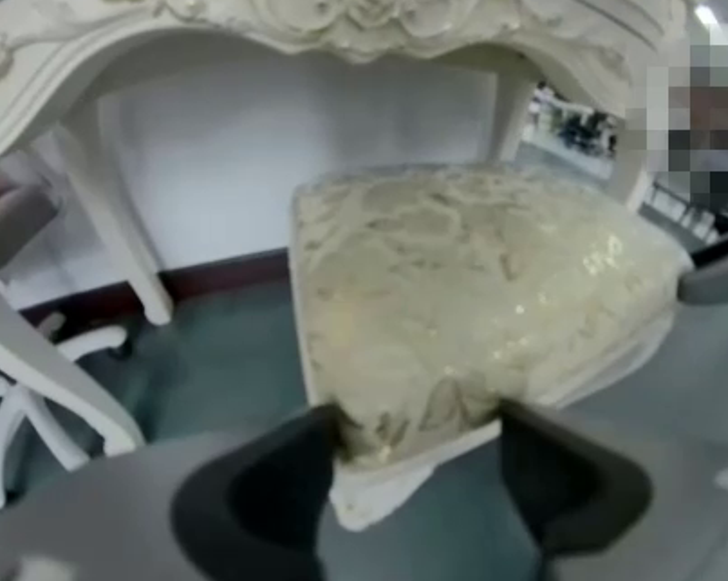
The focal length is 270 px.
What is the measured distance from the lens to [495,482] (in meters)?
0.389

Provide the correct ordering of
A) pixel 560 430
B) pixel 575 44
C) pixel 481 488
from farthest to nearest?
pixel 481 488 > pixel 575 44 > pixel 560 430

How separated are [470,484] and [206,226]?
772mm

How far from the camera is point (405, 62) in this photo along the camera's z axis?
18.03 inches

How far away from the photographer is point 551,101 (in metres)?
3.935

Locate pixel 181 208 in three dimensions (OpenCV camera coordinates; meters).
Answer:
(-0.423, -0.180, 0.567)

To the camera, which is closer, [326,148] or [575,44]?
[575,44]

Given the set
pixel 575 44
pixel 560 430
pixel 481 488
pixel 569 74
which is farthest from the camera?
pixel 481 488

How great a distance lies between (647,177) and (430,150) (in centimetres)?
48.3

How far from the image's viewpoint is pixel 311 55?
42.3 centimetres

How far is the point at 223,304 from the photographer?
0.705 metres

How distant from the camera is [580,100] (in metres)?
0.196

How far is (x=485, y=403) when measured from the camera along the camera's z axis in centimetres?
8.5

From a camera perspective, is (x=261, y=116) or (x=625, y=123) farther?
(x=261, y=116)

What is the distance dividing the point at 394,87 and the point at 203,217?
521 millimetres

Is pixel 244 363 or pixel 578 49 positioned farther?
pixel 244 363

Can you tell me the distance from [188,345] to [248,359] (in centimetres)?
16.9

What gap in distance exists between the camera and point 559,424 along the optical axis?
0.198ft

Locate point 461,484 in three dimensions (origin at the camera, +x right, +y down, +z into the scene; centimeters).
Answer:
(15.6, 34.3, 39.8)

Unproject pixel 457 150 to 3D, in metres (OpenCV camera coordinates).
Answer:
(0.238, -0.371, 0.629)

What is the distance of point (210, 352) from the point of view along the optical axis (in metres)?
0.598

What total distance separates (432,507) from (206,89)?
0.849 metres

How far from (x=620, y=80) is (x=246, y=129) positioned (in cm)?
61.8
